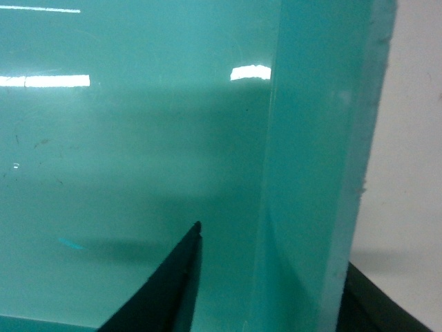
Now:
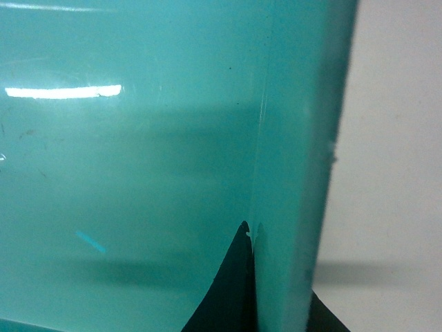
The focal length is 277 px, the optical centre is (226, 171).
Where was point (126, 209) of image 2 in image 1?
[116, 282]
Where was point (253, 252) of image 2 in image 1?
on the gripper
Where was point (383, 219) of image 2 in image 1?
hidden
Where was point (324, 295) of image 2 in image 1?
out of view
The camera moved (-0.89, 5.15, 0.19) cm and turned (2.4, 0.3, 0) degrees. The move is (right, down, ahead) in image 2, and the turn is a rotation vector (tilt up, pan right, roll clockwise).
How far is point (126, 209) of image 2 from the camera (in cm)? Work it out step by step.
In image 1: (116, 282)
Lens distortion: small
With the camera's turn undone = (116, 282) rotated by (-2.4, -0.3, 0) degrees = (112, 296)
Shift in y = 296 - 209 = 87 px
Pixels from centre = 296 - 171 = 125 px
Depth = (focal length × move down - pixels from centre × move ahead) / shift = (277 × 5.15 - 125 × 0.19) / 87 = (1426.55 - 23.75) / 87 = 1402.8 / 87 = 16.1 cm
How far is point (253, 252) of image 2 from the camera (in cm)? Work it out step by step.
In image 1: it moves with the camera, so can't triangulate
Depth by eye ≈ 8.3 cm
